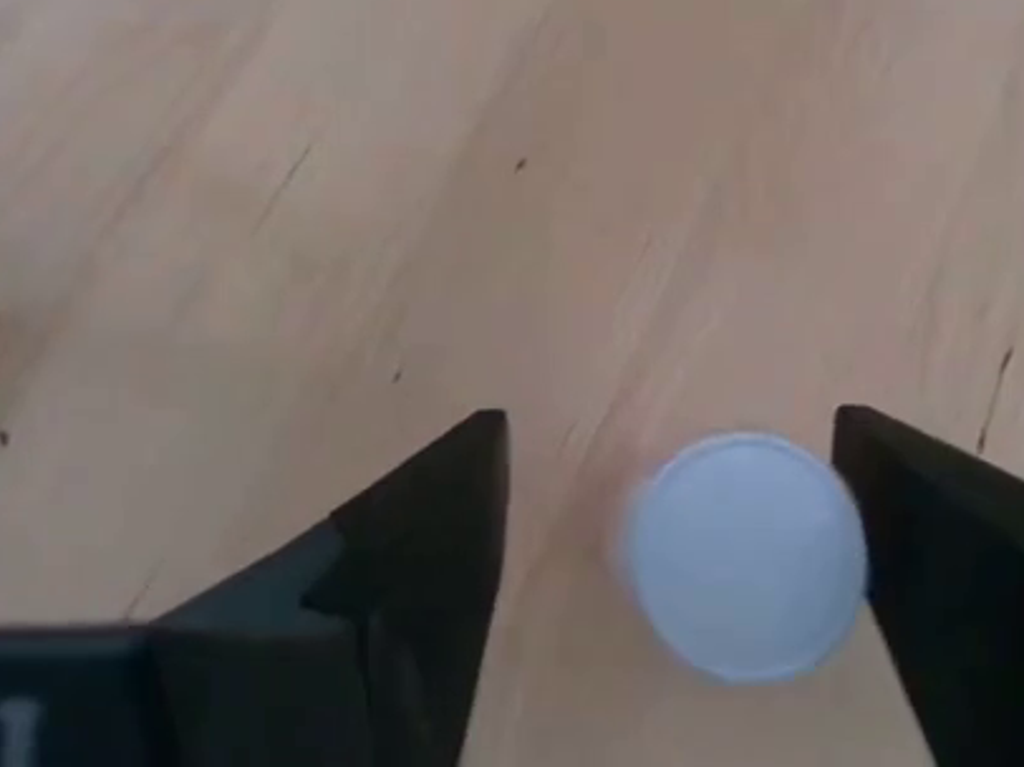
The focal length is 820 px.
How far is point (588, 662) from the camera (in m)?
0.142
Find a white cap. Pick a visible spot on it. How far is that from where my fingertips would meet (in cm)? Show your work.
Where the fingertips would meet: pixel (690, 454), depth ≈ 10.9 cm
White cap: pixel (745, 558), depth ≈ 8.8 cm
Forward = object depth - fingertip depth = 8.8 - 10.9 = -2.1 cm
Right of the fingertips ≈ 0.4 cm
Down from the fingertips ≈ 0.8 cm
Total distance = sqrt(forward^2 + right^2 + down^2) = sqrt((-2.1)^2 + 0.4^2 + 0.8^2) = 2.3 cm
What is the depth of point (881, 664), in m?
0.146
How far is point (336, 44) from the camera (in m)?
0.165
